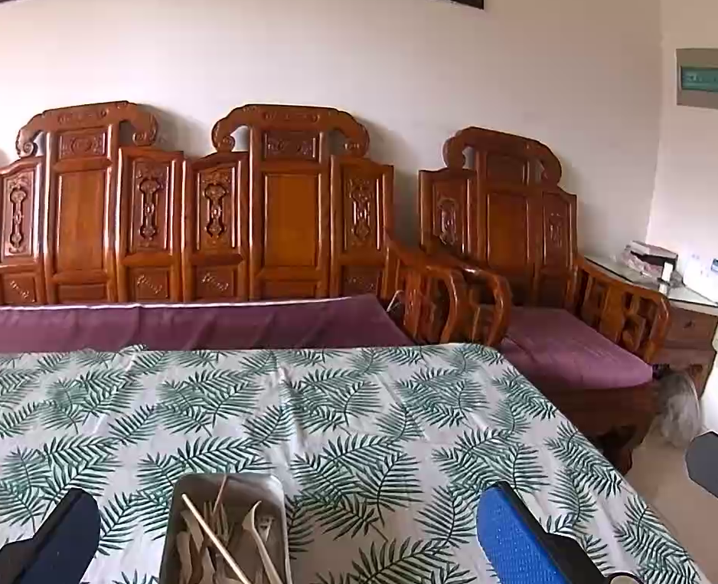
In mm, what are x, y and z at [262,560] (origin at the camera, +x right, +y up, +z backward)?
(-94, -276, -422)

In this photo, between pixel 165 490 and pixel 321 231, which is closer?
pixel 165 490

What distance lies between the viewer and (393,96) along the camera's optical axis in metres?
1.577

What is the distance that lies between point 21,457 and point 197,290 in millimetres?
995

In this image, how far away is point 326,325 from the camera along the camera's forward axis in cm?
134.3

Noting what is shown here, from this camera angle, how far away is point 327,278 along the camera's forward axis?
1.575 m

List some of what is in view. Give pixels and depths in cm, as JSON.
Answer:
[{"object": "leaf-print tablecloth", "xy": [368, 448], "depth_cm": 64.7}]

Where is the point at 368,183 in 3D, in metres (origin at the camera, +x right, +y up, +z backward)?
(0.038, 0.369, -1.582)

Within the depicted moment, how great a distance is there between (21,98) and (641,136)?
2.554 meters

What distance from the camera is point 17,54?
1190mm

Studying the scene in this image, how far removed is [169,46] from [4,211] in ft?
2.624

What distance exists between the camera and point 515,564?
90 millimetres

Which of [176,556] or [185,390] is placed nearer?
[176,556]

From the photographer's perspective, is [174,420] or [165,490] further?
[174,420]

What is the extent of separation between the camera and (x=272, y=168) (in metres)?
1.498

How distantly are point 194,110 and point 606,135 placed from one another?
5.527 ft

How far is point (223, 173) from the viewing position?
1466 mm

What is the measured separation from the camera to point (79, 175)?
1.336 metres
